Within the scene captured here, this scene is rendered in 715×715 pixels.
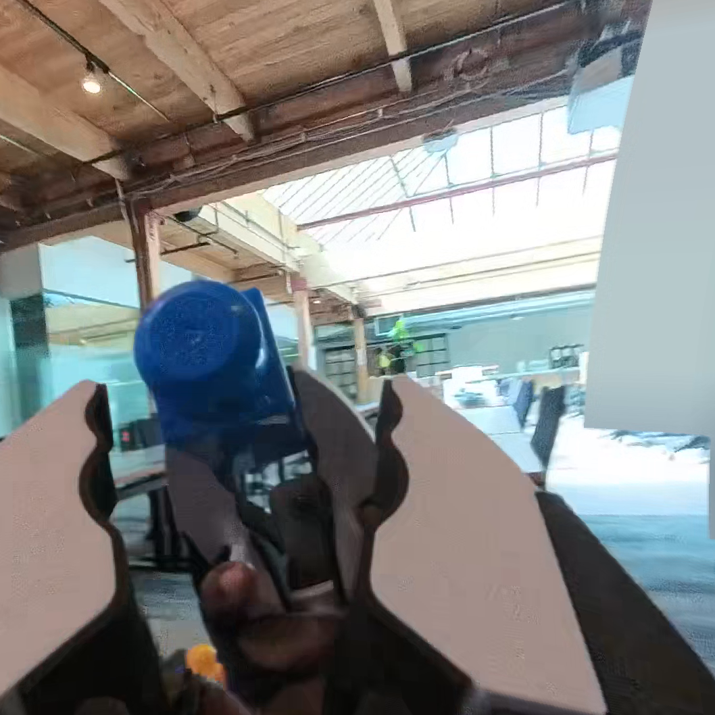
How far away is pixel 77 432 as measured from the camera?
0.309 ft

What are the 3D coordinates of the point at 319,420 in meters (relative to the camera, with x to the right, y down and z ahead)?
(-0.014, 0.022, 0.178)

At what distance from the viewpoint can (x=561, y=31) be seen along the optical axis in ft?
13.957

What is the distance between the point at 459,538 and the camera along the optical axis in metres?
0.084

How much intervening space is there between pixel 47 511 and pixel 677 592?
3.192m

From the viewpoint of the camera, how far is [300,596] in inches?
7.74

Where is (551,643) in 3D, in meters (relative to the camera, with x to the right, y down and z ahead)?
(0.023, 0.036, 0.069)

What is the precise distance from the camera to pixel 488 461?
102 millimetres

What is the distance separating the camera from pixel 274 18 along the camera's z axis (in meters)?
3.684

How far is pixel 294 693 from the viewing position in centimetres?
17.4

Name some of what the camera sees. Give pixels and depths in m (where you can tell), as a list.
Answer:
- blue mega block [208, 364]: 0.134 m
- orange block [201, 663]

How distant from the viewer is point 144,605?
8.695ft

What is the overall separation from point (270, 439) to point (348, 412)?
0.087 ft
